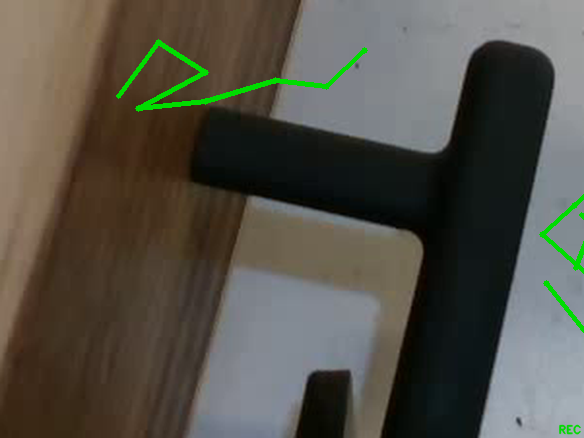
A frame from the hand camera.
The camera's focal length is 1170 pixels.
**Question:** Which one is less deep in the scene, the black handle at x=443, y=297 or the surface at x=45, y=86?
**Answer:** surface at x=45, y=86

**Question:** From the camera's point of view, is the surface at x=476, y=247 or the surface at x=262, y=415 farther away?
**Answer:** surface at x=262, y=415

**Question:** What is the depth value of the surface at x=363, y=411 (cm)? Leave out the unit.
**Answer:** 24.7

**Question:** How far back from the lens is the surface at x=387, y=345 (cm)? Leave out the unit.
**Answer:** 25.0

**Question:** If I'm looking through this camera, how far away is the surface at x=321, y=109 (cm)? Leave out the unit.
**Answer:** 26.5

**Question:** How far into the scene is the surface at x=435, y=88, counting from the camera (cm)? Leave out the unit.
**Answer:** 26.2

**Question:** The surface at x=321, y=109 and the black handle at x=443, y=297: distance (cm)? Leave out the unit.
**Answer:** 10.8

